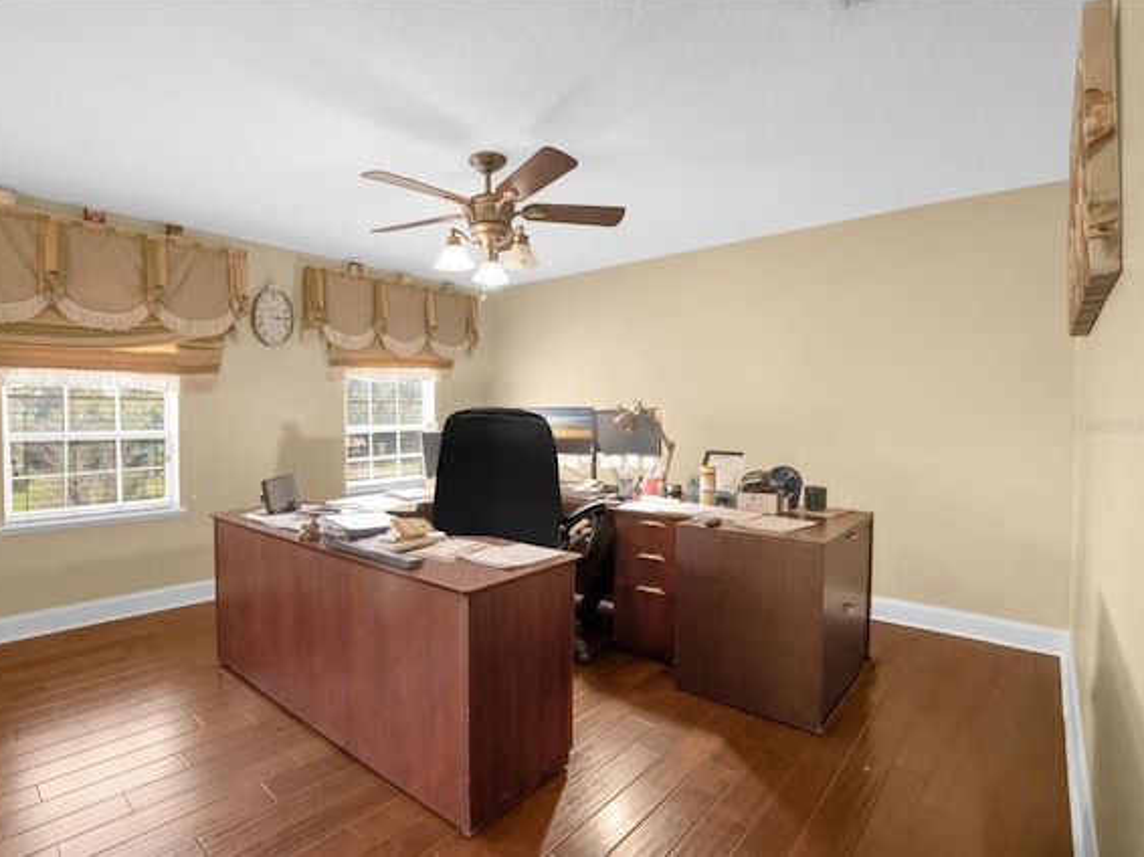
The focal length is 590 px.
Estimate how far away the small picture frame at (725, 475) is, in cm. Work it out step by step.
Opposite edges: (723, 449), (723, 495)
Physical size ≈ 23.7 cm
Apparent size = 495 − 449 = 46 px
Distance from the camera = focal length × physical size ÷ apparent size = 590 × 23.7 ÷ 46 = 304.0 cm
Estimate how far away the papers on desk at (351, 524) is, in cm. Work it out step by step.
Opposite edges: (319, 525), (391, 525)
Physical size ≈ 26.5 cm
Apparent size = 391 − 319 = 72 px
Distance from the camera = focal length × physical size ÷ apparent size = 590 × 26.5 ÷ 72 = 217.2 cm
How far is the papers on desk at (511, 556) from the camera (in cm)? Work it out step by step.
Opposite edges: (460, 556), (563, 554)
Physical size ≈ 35.0 cm
Apparent size = √((563 − 460)² + (556 − 554)²) = 103 px
Distance from the camera = focal length × physical size ÷ apparent size = 590 × 35.0 ÷ 103 = 200.5 cm
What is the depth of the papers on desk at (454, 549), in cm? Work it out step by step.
Opposite edges: (419, 556), (484, 542)
Physical size ≈ 23.4 cm
Apparent size = √((484 − 419)² + (556 − 542)²) = 66 px
Distance from the camera = focal length × physical size ÷ apparent size = 590 × 23.4 ÷ 66 = 209.2 cm
